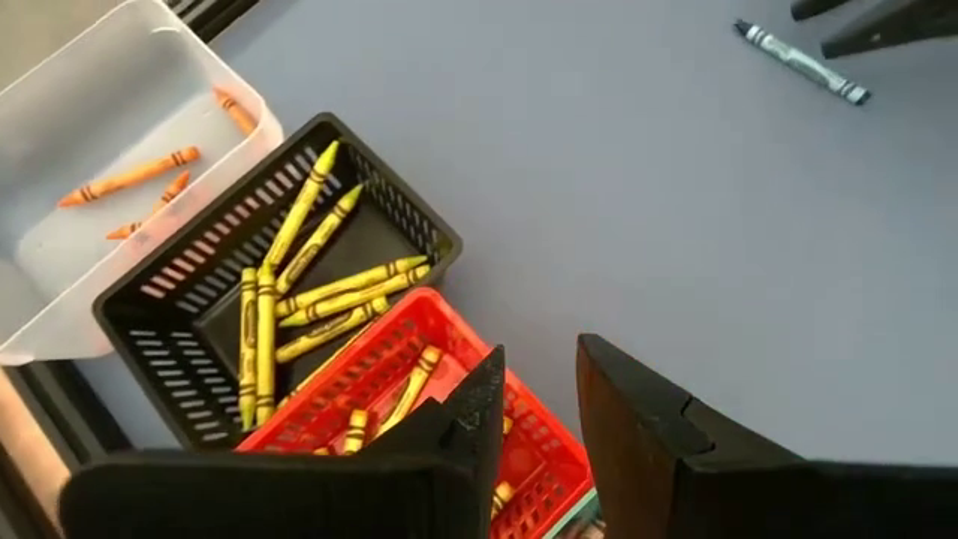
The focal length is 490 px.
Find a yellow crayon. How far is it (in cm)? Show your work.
Location: (345, 207)
Edge pixels: (278, 290), (360, 185)
Size in the image = √((360 − 278)² + (290 − 185)²) = 133 px
Actual size ≈ 7.7 cm
Distance = focal length × actual size / size in the image = 490 × 7.7 / 133 = 28.4 cm
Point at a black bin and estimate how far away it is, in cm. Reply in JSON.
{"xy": [168, 309], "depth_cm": 26.3}
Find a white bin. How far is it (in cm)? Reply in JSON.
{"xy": [111, 105], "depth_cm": 30.2}
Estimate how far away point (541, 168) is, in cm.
29.6
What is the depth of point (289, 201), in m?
0.27
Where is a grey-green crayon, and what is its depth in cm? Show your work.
Location: (756, 36)
Edge pixels: (735, 24), (865, 100)
Size in the image = √((865 − 735)² + (100 − 24)²) = 151 px
Actual size ≈ 9.0 cm
Distance = focal length × actual size / size in the image = 490 × 9.0 / 151 = 29.2 cm
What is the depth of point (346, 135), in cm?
25.0
